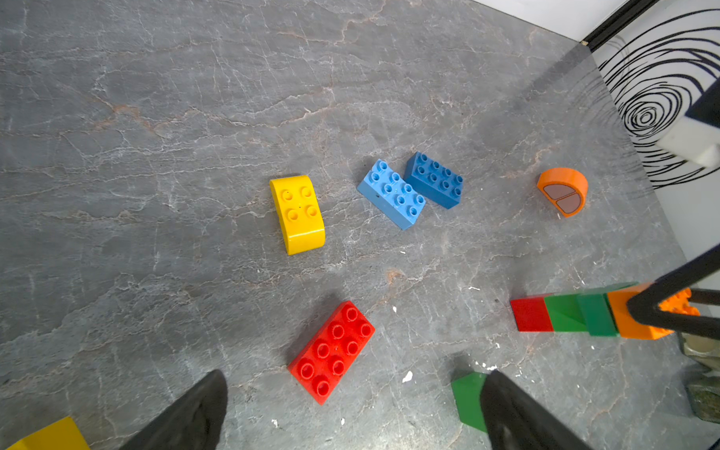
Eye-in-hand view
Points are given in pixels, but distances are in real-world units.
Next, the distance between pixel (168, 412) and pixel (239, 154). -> 199mm
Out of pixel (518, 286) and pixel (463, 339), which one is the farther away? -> pixel (518, 286)
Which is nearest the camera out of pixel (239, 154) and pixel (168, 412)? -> pixel (168, 412)
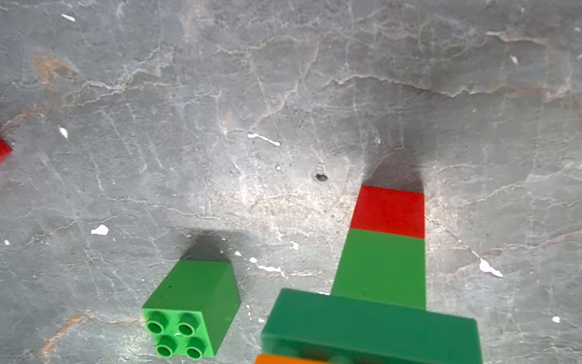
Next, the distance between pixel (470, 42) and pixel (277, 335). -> 128mm
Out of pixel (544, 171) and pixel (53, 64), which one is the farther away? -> pixel (53, 64)
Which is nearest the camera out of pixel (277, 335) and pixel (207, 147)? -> pixel (277, 335)
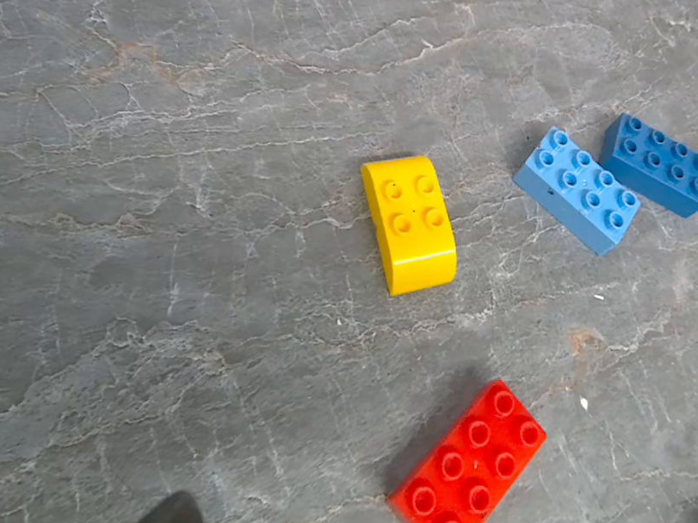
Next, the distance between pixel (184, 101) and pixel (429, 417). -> 179mm
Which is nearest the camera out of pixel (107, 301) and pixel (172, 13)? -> pixel (107, 301)
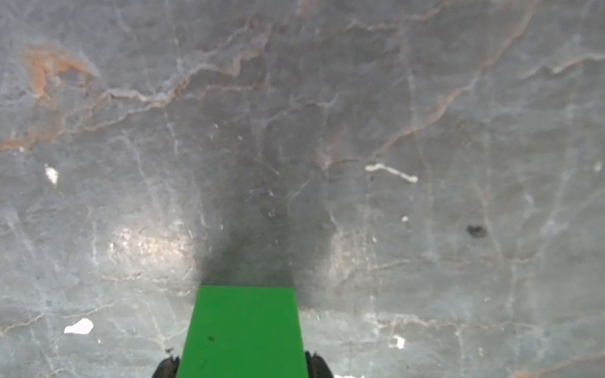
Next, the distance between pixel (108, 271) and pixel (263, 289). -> 52mm
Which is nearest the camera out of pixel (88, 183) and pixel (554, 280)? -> pixel (88, 183)
